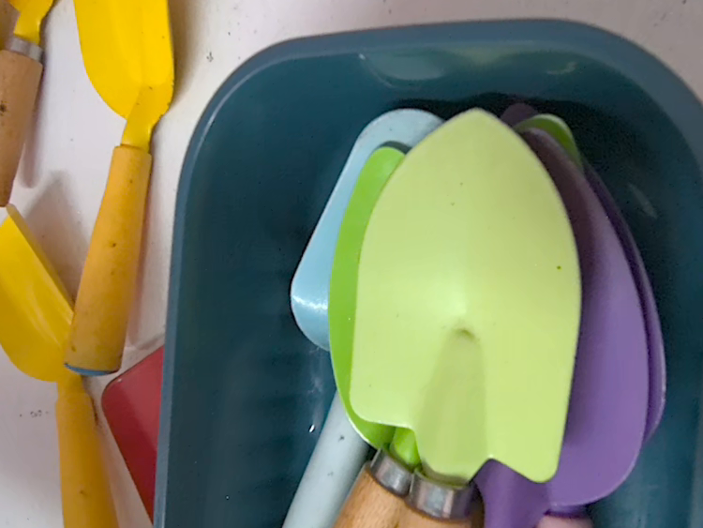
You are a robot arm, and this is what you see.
When pixel columns are numbered from the right, which object has the smaller column index, the yellow shovel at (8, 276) or the lime-green blade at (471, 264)?
=> the lime-green blade
The yellow shovel would fall on which page of a book spread, left or right, if the image is printed mirrored?
=> right
Assuming grippers parked at each side edge of the image and the closer one picks things up, will the left gripper pick up the lime-green blade?
=> no
Suppose a radar at the camera lens pinged once. Would the echo off the yellow shovel arrive after the echo off the lime-green blade?
=> yes
Is the claim 'the lime-green blade is nearer the camera than the yellow shovel' true?
=> yes
